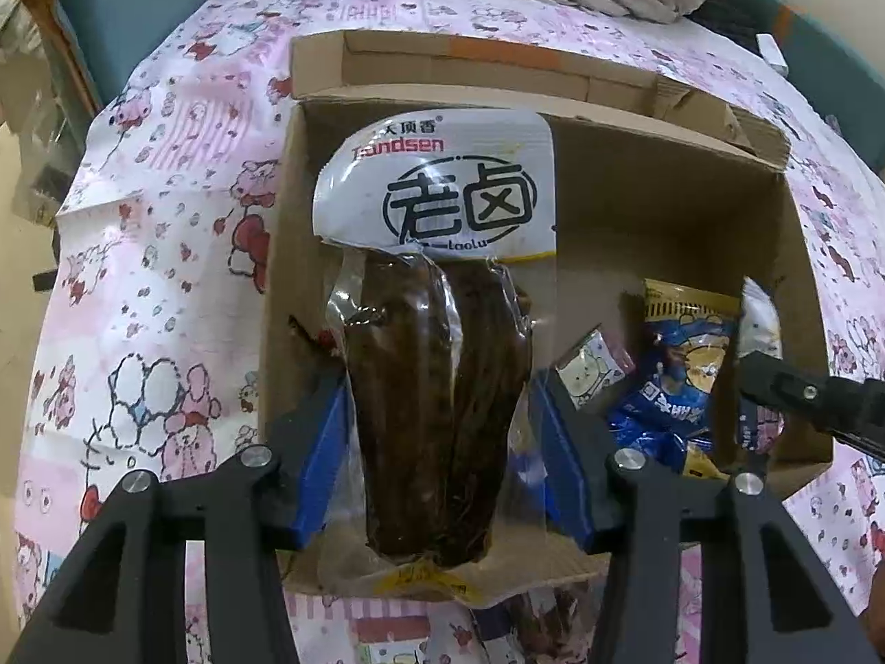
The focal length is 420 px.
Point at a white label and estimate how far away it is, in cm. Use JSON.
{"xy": [459, 180], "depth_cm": 12.0}
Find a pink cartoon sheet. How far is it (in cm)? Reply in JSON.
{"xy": [147, 367], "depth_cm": 21.2}
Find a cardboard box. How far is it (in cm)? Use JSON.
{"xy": [680, 196], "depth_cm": 22.9}
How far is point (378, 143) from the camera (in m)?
0.119
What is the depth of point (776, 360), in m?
0.135
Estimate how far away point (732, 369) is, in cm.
24.3
